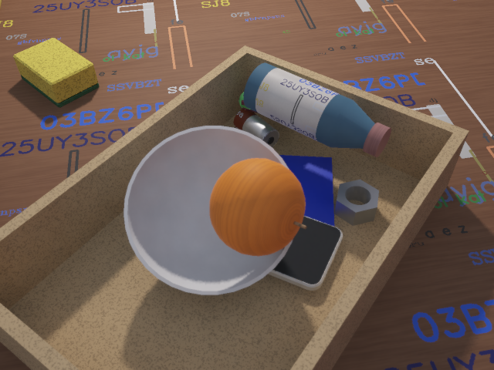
Could you figure out which of the bowl at <183, 213> and the point at <231, 115> is farther away?
point at <231, 115>
Tell which is farther away: the sponge at <56, 72> or the bottle at <312, 110>.
sponge
Could you estimate how far the battery at <256, 126> is from the camera? (in m) Leave out the unit.
0.560
Need to know if the point at <99, 195> is further from the camera than the point at <0, 258>. Answer yes or no.
Yes
the point at <223, 53> or the point at <282, 93> nearer to camera
point at <282, 93>
please estimate depth for the point at <79, 314>
(in m) Leave out the unit.
0.432
How far is the bottle at <312, 110> from the point at <79, 314>? (in m) Leave out the unit.
0.276
How much distance separates the camera from the point at <114, 2>? (in m) Leave out the unit.
0.818
